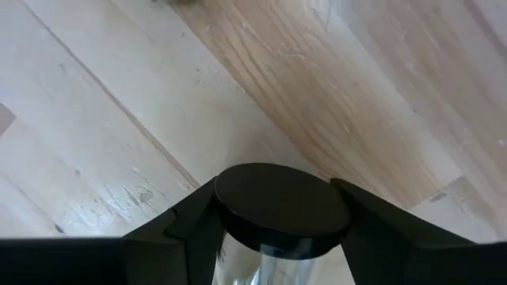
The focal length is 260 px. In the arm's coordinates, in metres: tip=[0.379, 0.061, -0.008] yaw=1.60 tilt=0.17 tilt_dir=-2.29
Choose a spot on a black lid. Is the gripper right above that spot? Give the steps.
Black lid: at (283, 213)
Spot straight below the gripper: (278, 187)
Error right in the image ≈ 0.002 m
Error up in the image ≈ 0.004 m
Image right, in the arm's axes = (cos(yaw), sin(yaw)) = (cos(1.60), sin(1.60)) = (-0.029, 1.000)
Image up, in the arm's axes = (-sin(yaw), cos(yaw)) = (-1.000, -0.029)
Move = error right * image right + error up * image up = 0.002 * (-0.029, 1.000) + 0.004 * (-1.000, -0.029) = (-0.004, 0.002) m
New position = tip + move = (0.379, 0.061) + (-0.004, 0.002) = (0.375, 0.063) m
Length of the move = sqrt((-0.004)^2 + 0.002^2) = 0.004 m
Lined up (within 0.02 m)? 0.004 < 0.02, so yes
